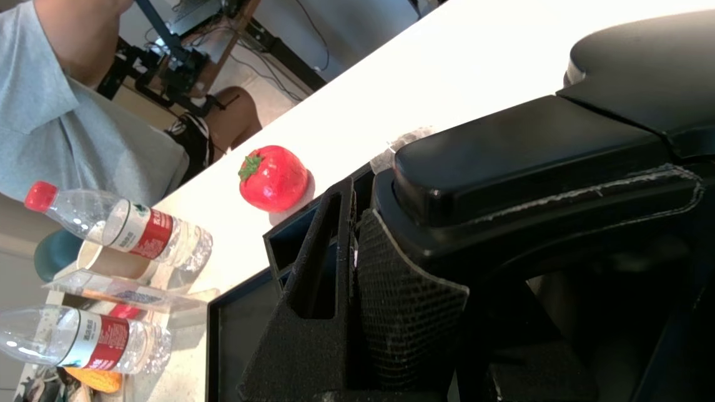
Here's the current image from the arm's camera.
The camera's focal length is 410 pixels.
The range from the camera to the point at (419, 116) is 0.41 metres.
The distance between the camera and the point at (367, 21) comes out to 1.78 metres.
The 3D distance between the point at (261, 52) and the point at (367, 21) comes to 0.59 metres.
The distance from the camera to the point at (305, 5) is 1.68 metres.
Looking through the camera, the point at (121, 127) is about 0.94 metres away.
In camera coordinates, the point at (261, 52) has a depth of 1.42 metres.
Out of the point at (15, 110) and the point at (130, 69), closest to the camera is the point at (15, 110).
